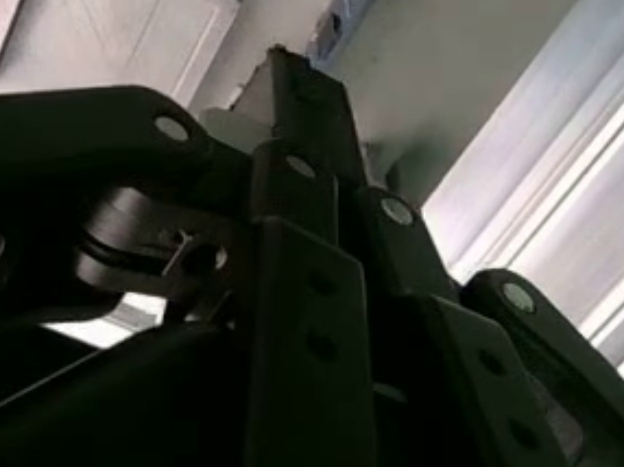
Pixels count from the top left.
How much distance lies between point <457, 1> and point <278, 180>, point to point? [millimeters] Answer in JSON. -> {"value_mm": 110}
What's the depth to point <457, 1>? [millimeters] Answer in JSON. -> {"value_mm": 211}
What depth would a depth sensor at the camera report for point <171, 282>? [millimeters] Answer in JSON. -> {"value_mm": 119}
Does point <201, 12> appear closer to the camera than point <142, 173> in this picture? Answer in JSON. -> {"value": false}
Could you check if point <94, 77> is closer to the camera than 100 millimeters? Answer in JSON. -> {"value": false}
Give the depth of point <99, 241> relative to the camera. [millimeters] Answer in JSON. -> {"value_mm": 112}
